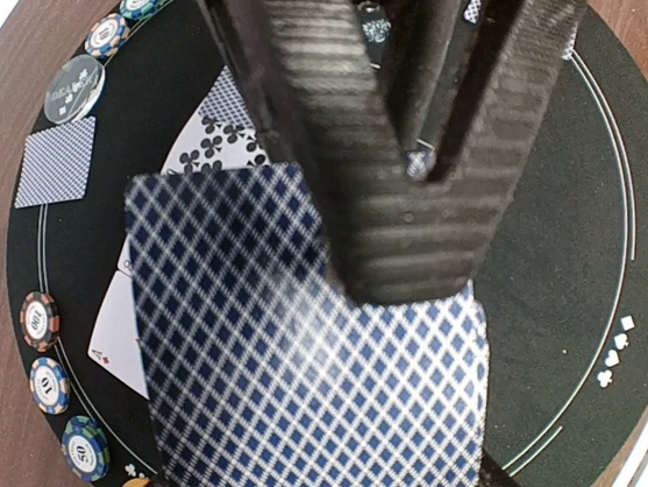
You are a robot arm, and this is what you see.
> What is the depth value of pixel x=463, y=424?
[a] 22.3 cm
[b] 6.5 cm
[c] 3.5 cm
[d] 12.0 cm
b
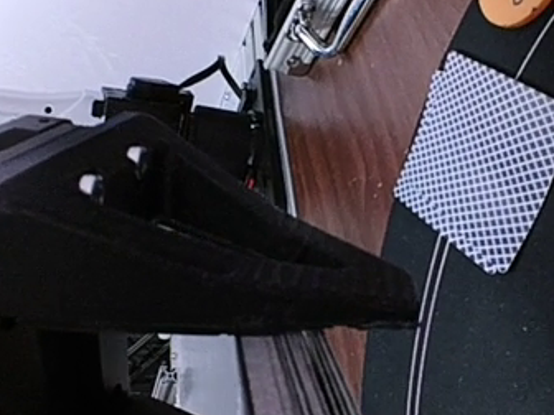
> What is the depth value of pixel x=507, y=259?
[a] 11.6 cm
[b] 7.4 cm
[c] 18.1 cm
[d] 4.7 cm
c
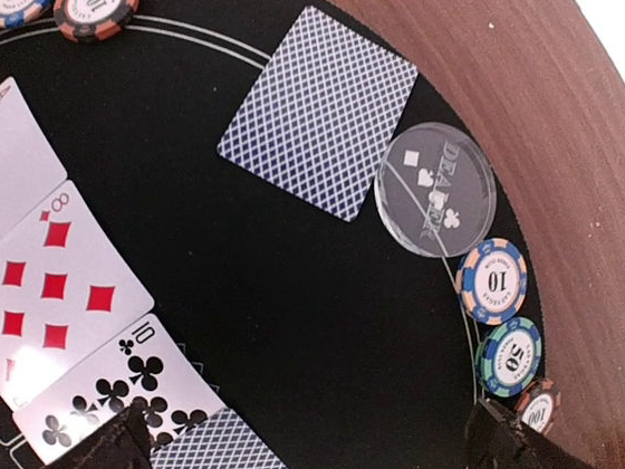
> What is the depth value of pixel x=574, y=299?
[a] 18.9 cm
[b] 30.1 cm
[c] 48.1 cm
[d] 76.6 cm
a
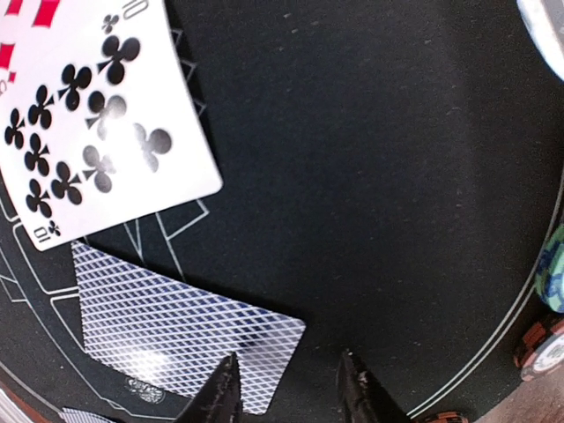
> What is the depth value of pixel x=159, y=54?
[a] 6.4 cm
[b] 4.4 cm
a
